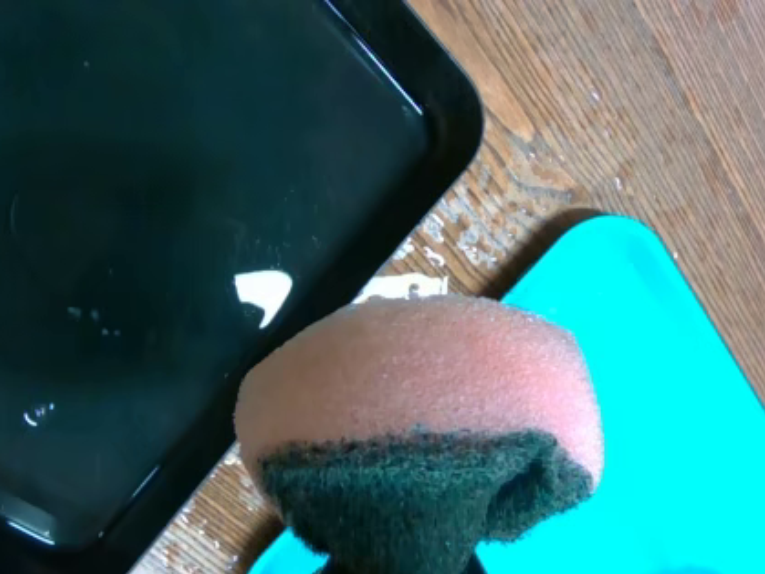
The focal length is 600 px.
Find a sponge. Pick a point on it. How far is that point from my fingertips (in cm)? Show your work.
Where the fingertips would meet: pixel (396, 540), depth ~ 9.5 cm
Sponge: pixel (419, 412), depth ~ 6.9 cm
Ahead = object depth - fingertip depth = 6.9 - 9.5 = -2.6 cm
Right of the fingertips ~ 0.3 cm
Down from the fingertips ~ -2.4 cm
Distance = sqrt(ahead**2 + right**2 + down**2) = sqrt((-2.6)**2 + 0.3**2 + (-2.4)**2) = 3.6 cm
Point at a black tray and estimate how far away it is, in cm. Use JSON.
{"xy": [94, 154], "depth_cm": 23.0}
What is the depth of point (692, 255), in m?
0.357
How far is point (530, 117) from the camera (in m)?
0.299
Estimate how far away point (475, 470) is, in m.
0.068
